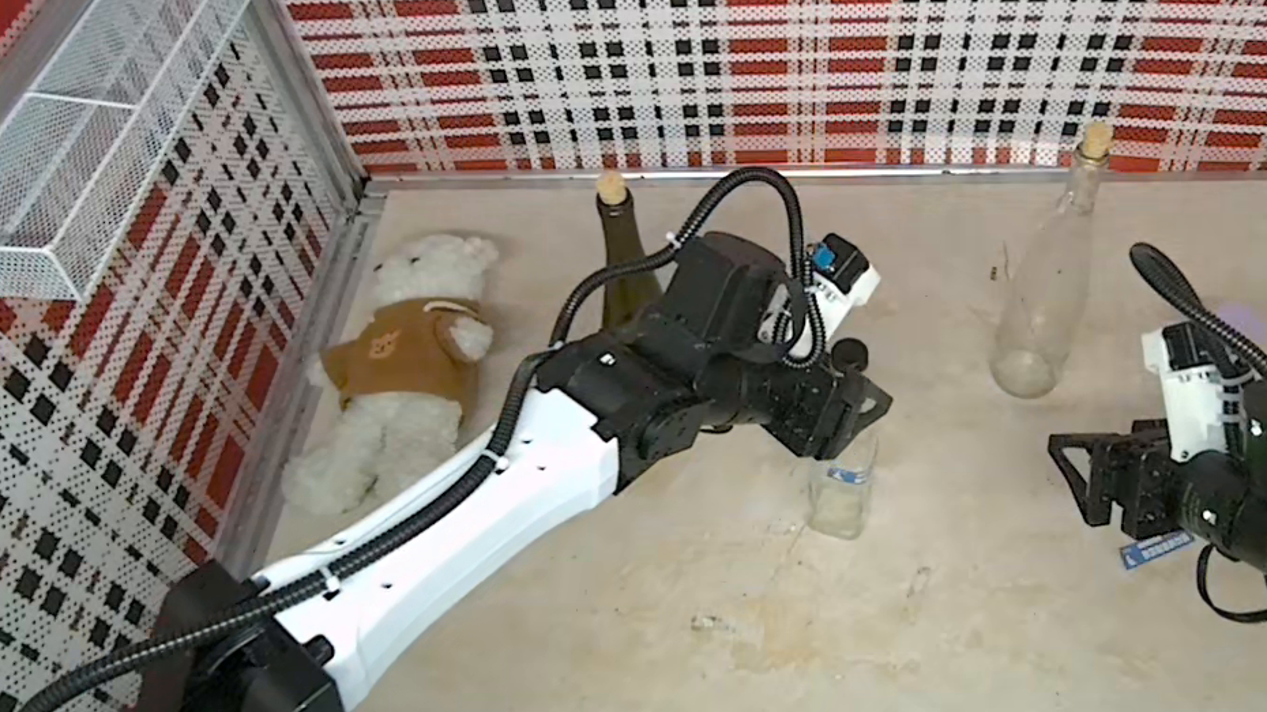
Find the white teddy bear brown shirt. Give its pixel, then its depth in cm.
(401, 384), 97.2 cm
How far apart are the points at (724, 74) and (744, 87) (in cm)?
3.3
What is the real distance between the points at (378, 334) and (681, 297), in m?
0.521
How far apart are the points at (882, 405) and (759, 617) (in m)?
0.268
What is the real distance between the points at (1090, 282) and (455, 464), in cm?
62.1
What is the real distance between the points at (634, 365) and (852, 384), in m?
0.182
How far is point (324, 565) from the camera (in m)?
0.445
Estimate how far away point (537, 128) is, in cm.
124.1
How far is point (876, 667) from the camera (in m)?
0.863
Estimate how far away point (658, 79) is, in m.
1.184
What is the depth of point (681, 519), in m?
0.951
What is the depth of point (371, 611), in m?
0.444
